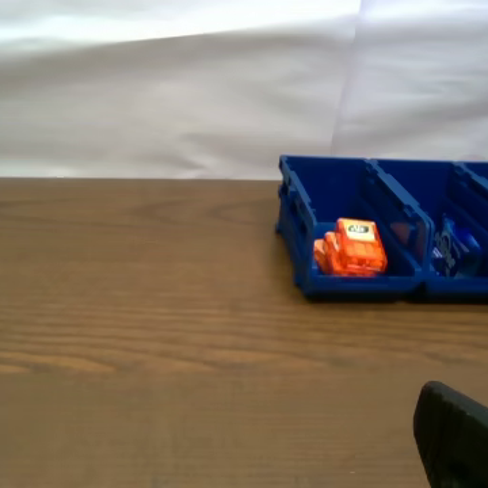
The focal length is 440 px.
lateral delta fingertips to the orange box at 363,256
Answer in a sentence.

The horizontal offset in the image from the tool tip to the orange box at 363,256 is 131 millimeters right.

how far ahead of the gripper tips is the orange box at 363,256 along its axis
Answer in a sentence.

The approach-axis offset between the TCP and the orange box at 363,256 is 278 millimeters.

